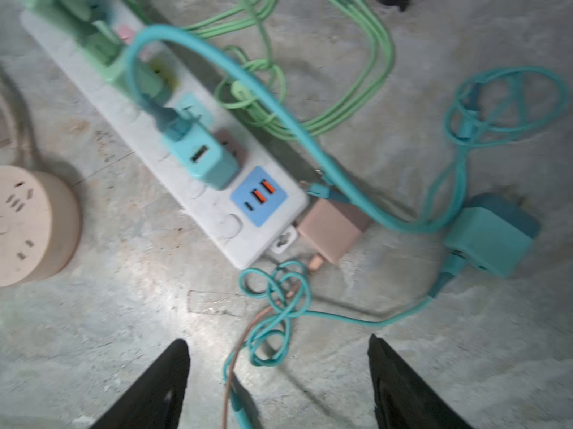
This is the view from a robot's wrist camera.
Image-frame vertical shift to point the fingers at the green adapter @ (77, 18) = up
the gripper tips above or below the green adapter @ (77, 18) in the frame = below
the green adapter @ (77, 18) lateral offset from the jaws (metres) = 0.107 to the left
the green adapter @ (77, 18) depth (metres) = 0.133
